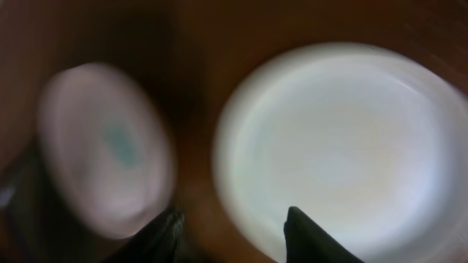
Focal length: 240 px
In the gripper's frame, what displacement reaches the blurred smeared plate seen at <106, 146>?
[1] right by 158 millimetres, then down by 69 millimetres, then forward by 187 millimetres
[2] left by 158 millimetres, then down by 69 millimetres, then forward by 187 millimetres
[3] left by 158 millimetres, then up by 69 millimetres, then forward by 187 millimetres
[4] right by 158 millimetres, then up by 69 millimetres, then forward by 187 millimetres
2

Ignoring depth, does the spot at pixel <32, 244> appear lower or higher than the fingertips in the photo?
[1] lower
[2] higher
1

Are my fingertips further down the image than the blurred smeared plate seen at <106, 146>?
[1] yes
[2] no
1

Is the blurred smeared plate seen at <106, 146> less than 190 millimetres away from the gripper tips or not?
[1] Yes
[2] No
2

